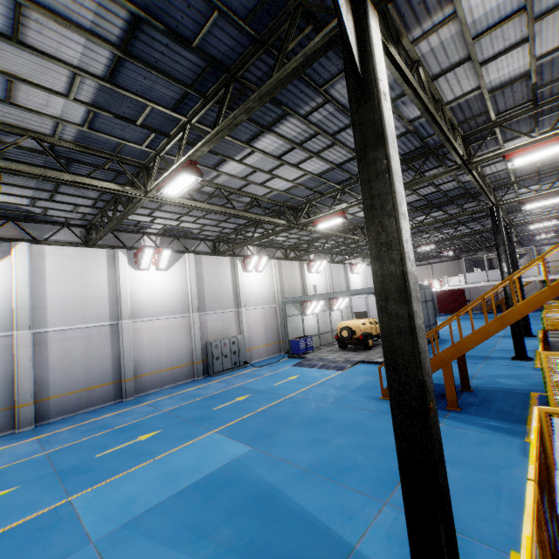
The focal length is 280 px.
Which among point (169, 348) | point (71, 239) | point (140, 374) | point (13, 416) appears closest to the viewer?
point (13, 416)

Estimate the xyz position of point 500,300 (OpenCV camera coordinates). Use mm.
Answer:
(29039, 2806, 36656)

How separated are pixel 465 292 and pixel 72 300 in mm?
46941

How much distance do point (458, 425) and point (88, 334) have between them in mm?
15806

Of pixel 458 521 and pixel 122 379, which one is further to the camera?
pixel 122 379

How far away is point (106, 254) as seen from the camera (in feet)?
48.7

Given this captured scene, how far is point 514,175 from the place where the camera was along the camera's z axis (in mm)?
13867

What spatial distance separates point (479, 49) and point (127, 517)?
12600mm

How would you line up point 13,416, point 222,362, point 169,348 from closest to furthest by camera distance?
point 13,416 → point 169,348 → point 222,362

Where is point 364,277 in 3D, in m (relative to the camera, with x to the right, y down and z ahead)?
(10.77, -0.28, 35.34)

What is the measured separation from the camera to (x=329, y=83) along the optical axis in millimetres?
6586

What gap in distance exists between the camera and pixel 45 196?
10.8 m

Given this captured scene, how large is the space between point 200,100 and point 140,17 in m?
2.14

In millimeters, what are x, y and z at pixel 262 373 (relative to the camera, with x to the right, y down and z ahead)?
(-1053, 5805, 17281)

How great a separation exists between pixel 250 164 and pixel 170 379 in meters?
13.0

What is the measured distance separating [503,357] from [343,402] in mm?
10337

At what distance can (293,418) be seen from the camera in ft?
32.7

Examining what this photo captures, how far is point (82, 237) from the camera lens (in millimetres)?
14227

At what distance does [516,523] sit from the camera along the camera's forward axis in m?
4.70

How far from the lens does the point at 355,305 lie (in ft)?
109

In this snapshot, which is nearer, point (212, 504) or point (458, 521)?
point (458, 521)

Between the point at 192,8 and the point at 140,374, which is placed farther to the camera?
the point at 140,374

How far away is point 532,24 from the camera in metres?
5.62
